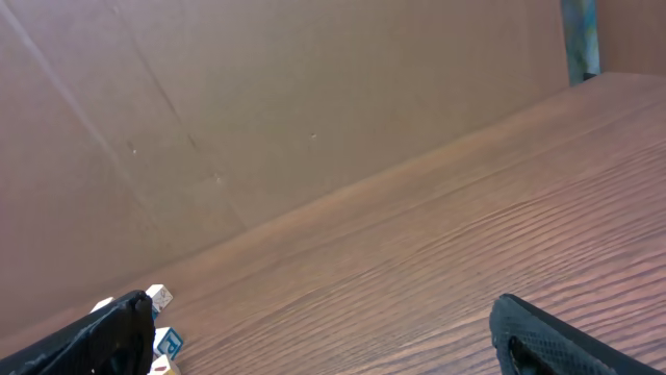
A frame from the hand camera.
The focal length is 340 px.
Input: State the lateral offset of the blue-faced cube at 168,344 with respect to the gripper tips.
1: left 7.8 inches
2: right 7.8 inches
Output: 1: left 7.8 inches
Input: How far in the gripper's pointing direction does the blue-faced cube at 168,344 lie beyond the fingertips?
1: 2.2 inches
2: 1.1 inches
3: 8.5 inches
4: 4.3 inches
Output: 3: 8.5 inches
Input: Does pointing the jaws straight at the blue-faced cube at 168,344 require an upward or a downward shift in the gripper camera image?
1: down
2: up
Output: 1: down
